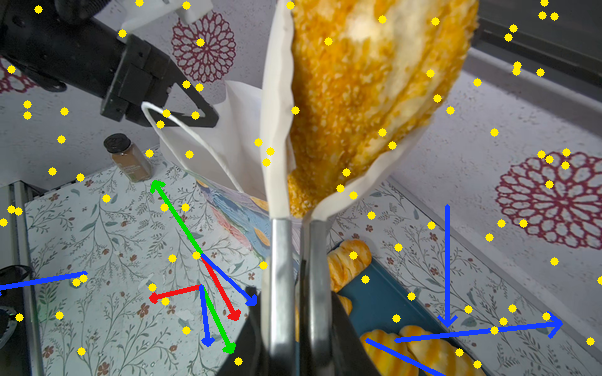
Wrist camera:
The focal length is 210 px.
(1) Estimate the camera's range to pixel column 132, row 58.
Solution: The distance from the camera to pixel column 132, row 58 comes out to 0.164m.
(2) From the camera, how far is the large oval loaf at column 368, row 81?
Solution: The z-distance from the camera to the large oval loaf at column 368, row 81 is 0.070m.
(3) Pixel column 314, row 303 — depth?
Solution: The distance between the lens and pixel column 314, row 303 is 0.064m.
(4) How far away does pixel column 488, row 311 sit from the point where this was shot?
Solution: Pixel column 488, row 311 sits 0.398m from the camera.
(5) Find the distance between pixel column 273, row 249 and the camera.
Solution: From where the picture was taken, pixel column 273, row 249 is about 0.066m away.
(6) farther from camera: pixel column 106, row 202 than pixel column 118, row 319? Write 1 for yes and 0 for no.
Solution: 1
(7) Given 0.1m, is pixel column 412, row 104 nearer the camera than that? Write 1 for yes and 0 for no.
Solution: 1
